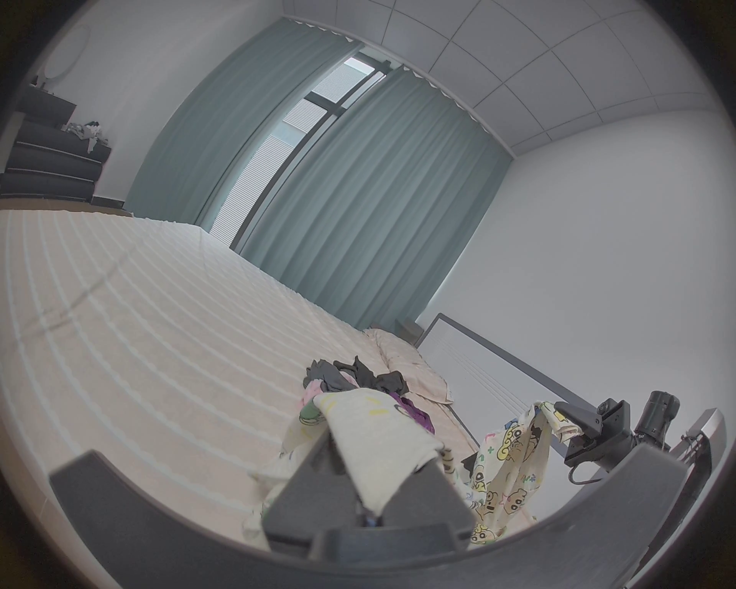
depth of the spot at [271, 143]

1.44 meters

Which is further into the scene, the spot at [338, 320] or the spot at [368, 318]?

the spot at [368, 318]

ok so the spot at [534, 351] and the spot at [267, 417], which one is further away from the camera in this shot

the spot at [534, 351]

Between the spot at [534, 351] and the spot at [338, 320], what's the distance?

1.19 meters

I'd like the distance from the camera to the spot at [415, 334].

1.68 meters

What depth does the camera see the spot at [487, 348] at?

1.01 meters

